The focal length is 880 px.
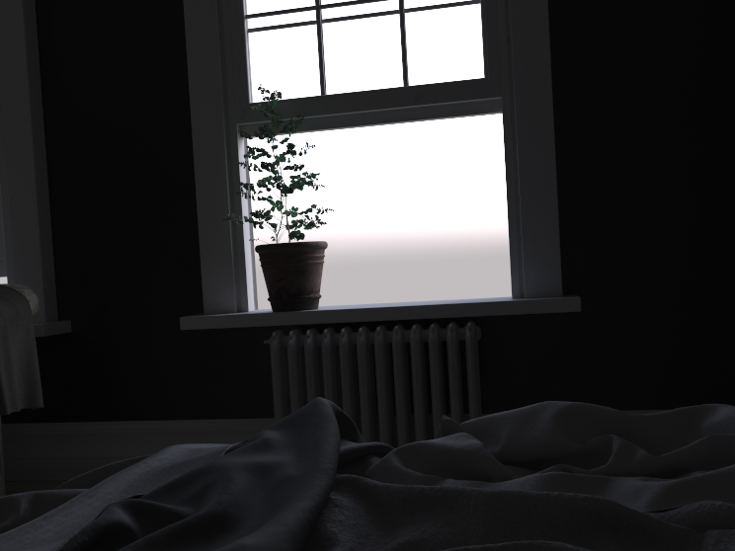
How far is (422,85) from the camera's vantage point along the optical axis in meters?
4.42

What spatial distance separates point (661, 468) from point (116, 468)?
117 centimetres

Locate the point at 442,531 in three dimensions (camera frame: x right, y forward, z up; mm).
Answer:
(115, 1345, -395)

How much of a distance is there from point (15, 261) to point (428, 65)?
2.49 metres

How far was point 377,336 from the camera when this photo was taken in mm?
4205

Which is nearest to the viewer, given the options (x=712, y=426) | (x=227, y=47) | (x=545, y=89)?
(x=712, y=426)

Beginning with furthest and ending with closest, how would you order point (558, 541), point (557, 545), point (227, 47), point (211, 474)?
point (227, 47)
point (211, 474)
point (558, 541)
point (557, 545)

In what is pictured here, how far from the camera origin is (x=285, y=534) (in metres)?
1.23

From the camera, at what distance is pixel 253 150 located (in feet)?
14.2

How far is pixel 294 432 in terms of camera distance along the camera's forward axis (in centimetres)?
182

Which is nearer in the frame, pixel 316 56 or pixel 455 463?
pixel 455 463

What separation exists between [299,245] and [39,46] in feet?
6.52

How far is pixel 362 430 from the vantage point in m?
4.23

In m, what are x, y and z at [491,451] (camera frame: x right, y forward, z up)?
(0.25, 1.77, -0.36)

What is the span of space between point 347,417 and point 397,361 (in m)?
2.10

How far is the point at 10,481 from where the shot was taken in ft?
16.2

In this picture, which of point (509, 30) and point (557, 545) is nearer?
point (557, 545)

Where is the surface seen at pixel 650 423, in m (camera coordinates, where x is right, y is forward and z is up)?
(0.53, 1.67, -0.28)

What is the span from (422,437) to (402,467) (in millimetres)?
2528

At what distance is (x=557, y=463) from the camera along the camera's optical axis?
172 cm

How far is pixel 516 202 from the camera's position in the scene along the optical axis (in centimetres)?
436

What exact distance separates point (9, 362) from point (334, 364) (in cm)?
153

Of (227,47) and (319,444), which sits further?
(227,47)
